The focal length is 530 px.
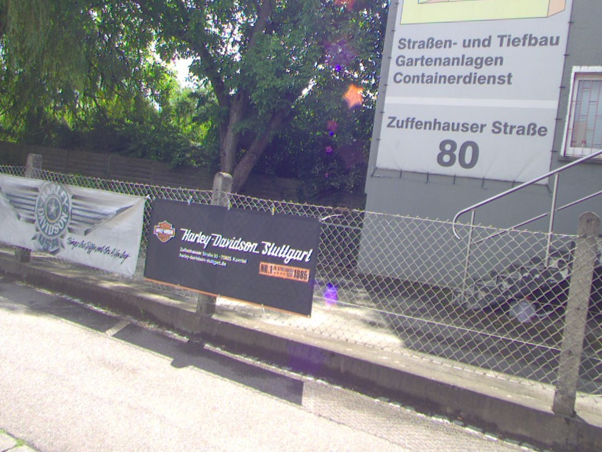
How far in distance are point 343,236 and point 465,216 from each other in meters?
8.01

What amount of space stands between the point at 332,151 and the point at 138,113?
9709mm

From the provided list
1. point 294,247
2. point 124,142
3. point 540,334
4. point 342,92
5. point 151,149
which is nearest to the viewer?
point 294,247

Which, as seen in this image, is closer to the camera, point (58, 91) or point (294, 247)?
point (294, 247)

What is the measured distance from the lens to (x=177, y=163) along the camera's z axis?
58.4 ft

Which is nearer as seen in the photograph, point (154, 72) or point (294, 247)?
point (294, 247)

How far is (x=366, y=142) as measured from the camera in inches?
703

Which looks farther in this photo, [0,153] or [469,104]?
[0,153]

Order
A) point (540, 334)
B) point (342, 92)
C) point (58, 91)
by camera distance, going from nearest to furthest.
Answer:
point (540, 334)
point (342, 92)
point (58, 91)

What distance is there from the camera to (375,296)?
25.0 feet

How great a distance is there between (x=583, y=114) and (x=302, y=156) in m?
10.9

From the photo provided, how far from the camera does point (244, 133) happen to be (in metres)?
15.9

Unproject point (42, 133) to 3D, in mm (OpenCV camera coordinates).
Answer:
(-9888, -3415, 20523)

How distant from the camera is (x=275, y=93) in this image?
1500 cm

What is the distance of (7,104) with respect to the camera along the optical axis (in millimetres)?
20674

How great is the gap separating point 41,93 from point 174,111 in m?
5.23

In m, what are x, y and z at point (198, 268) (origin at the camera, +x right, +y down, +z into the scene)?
(-0.96, 0.38, 5.01)

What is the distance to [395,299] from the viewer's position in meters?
7.51

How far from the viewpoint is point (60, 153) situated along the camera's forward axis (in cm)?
1971

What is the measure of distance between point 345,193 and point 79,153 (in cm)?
1002

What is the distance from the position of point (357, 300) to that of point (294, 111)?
1032cm

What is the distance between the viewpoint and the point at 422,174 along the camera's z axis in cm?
931

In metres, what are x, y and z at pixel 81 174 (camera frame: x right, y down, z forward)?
(-7.53, -1.72, 18.36)
